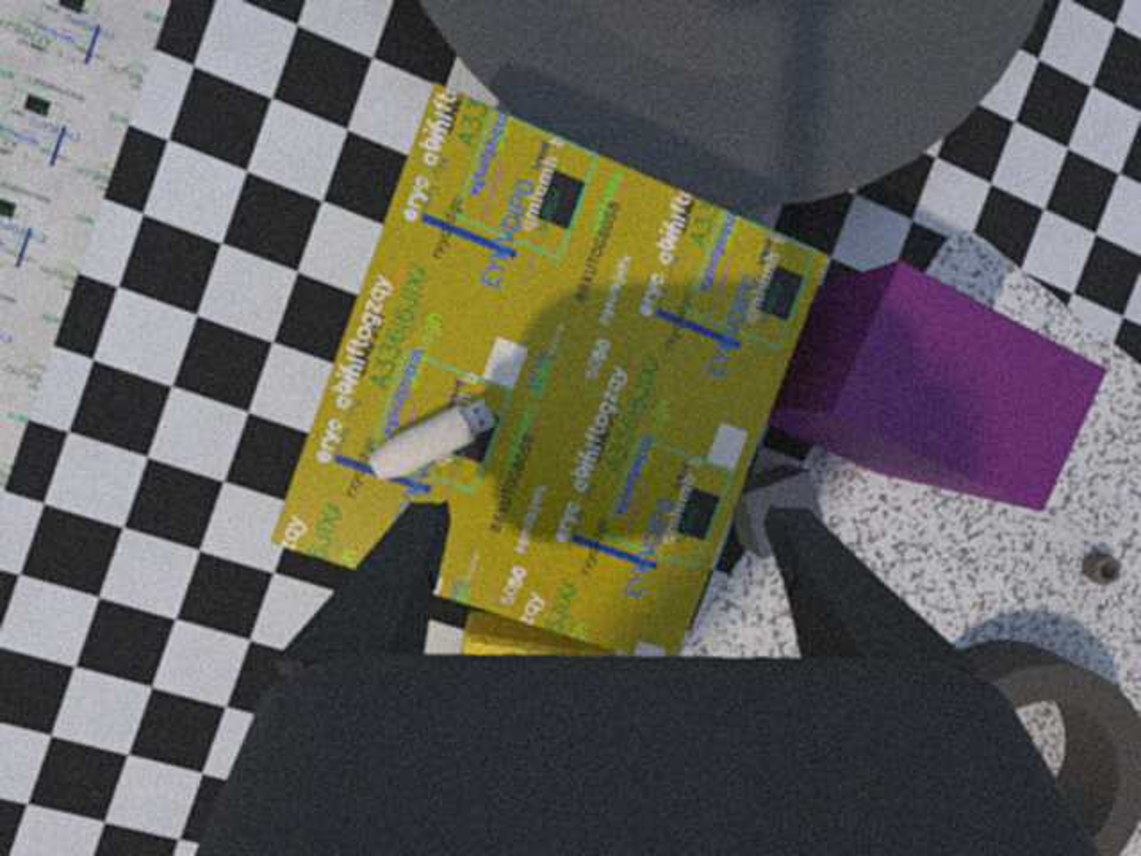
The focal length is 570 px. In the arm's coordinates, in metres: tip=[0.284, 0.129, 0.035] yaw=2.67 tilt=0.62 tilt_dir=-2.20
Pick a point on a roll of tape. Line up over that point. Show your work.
Roll of tape: at (1088, 733)
Going straight down, the gripper lands at: (584, 484)
Gap right in the picture: about 0.241 m
Gap up in the picture: about -0.124 m
Picture right, in the arm's axes = (cos(yaw), sin(yaw)) = (cos(2.67), sin(2.67)) = (-0.891, 0.454)
Picture up, in the arm's axes = (-sin(yaw), cos(yaw)) = (-0.454, -0.891)
Move = gap right * picture right + gap up * picture up = 0.241 * (-0.891, 0.454) + (-0.124) * (-0.454, -0.891) = (-0.158, 0.220) m
Goal = tip + move = (0.284, 0.129) + (-0.158, 0.220) = (0.126, 0.349) m
Length of the move = sqrt((-0.158)^2 + 0.220^2) = 0.271 m
Lined up already (within 0.02 m)? 0.271 >= 0.02, so no
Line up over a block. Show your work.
Block: at (771, 491)
Going straight down, the gripper lands at: (584, 484)
Gap right in the picture: about 0.080 m
Gap up in the picture: about -0.011 m
Picture right, in the arm's axes = (cos(yaw), sin(yaw)) = (cos(2.67), sin(2.67)) = (-0.891, 0.454)
Picture up, in the arm's axes = (-sin(yaw), cos(yaw)) = (-0.454, -0.891)
Move = gap right * picture right + gap up * picture up = 0.080 * (-0.891, 0.454) + (-0.011) * (-0.454, -0.891) = (-0.066, 0.046) m
Goal = tip + move = (0.284, 0.129) + (-0.066, 0.046) = (0.218, 0.175) m
Length of the move = sqrt((-0.066)^2 + 0.046^2) = 0.080 m
Lined up already (within 0.02 m)? 0.080 >= 0.02, so no
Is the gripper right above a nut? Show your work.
Nut: at (1100, 567)
Going straight down, the gripper lands at: (584, 484)
Gap right in the picture: about 0.246 m
Gap up in the picture: about -0.049 m
Picture right, in the arm's axes = (cos(yaw), sin(yaw)) = (cos(2.67), sin(2.67)) = (-0.891, 0.454)
Picture up, in the arm's axes = (-sin(yaw), cos(yaw)) = (-0.454, -0.891)
Move = gap right * picture right + gap up * picture up = 0.246 * (-0.891, 0.454) + (-0.049) * (-0.454, -0.891) = (-0.197, 0.155) m
Goal = tip + move = (0.284, 0.129) + (-0.197, 0.155) = (0.087, 0.284) m
Length of the move = sqrt((-0.197)^2 + 0.155^2) = 0.251 m
Lined up (within 0.02 m)? 0.251 >= 0.02, so no
